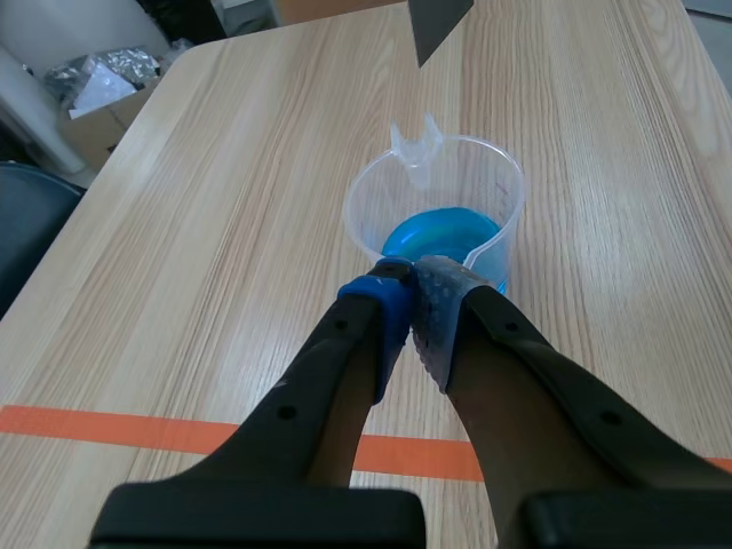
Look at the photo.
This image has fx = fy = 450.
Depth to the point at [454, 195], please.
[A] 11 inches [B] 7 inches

A

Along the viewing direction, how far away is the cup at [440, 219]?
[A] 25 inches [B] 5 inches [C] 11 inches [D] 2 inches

C

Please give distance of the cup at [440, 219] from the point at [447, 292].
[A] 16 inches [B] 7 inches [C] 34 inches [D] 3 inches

B

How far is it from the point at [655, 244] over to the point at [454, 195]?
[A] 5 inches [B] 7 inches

A

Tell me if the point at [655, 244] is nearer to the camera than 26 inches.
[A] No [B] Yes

B

